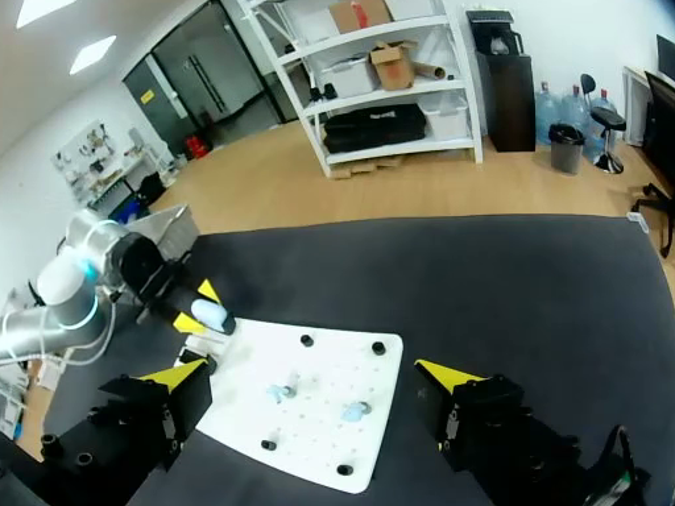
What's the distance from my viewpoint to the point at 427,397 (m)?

It's about 0.085 m away.

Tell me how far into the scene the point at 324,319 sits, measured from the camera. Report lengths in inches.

Somewhere near 12.4 in.

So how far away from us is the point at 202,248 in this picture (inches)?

Somewhere near 21.0 in.

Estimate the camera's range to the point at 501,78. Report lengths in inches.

That's 49.4 in.

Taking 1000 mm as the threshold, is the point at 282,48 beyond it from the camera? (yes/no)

yes

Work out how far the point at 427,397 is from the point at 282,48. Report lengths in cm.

Close to 354.6 cm.

